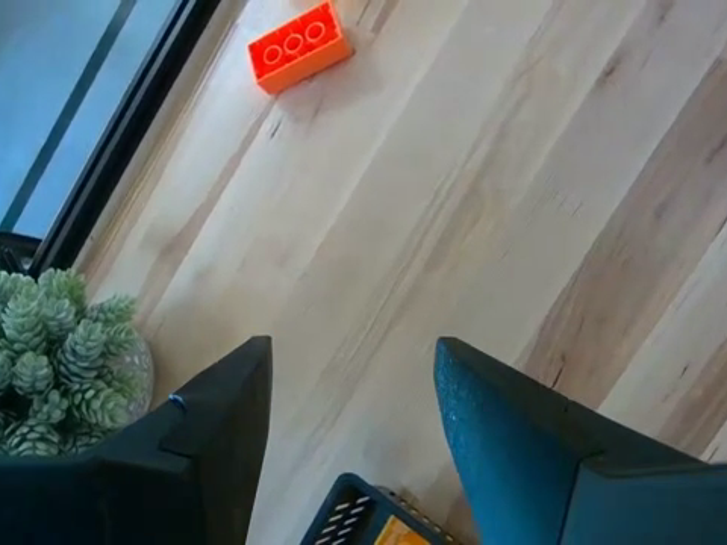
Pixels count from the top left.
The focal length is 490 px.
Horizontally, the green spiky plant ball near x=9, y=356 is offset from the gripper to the left.
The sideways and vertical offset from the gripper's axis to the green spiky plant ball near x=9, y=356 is 7 in left and 3 in down.
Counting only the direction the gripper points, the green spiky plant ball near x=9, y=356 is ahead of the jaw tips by 5 in.
